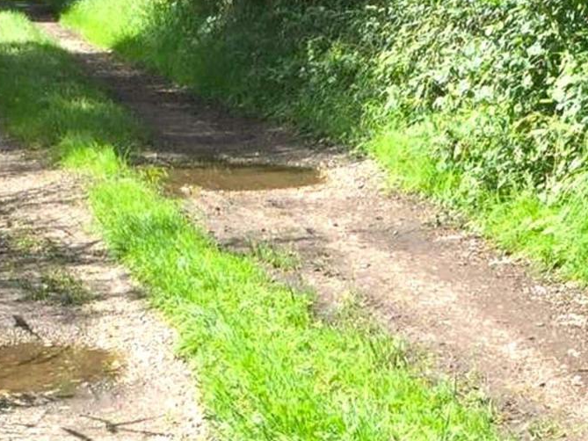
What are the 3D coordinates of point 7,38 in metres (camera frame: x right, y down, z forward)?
(-4.38, -2.79, 17.06)

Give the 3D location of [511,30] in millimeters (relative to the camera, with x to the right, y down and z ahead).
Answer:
(1475, -1287, 7412)

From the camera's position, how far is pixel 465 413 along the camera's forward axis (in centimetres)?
412

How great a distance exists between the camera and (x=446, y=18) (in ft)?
28.9

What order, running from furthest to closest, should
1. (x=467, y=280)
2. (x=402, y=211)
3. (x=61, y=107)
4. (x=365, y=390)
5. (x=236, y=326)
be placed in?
(x=61, y=107) > (x=402, y=211) > (x=467, y=280) > (x=236, y=326) > (x=365, y=390)

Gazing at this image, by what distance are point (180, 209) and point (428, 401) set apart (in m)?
3.83

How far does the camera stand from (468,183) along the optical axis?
24.6 feet

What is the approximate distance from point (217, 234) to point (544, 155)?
2173mm

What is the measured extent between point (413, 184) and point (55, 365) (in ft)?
12.6

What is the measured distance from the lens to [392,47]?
10028mm

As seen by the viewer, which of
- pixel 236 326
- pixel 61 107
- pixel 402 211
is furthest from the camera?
pixel 61 107

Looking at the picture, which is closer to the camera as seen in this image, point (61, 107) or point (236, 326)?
point (236, 326)

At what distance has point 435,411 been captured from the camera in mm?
4112

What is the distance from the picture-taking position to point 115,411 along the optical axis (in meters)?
4.62

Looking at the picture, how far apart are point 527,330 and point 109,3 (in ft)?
53.1

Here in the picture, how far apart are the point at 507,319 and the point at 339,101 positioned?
17.4 feet

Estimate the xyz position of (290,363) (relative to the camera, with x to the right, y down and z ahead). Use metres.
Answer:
(-0.01, 0.59, 4.55)

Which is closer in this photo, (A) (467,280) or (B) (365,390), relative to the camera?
(B) (365,390)

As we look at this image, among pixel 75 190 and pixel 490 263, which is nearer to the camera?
pixel 490 263

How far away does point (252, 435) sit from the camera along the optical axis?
394 centimetres

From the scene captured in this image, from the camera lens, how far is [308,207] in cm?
812

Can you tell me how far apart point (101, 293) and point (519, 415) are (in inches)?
101

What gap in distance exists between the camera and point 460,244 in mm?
6987
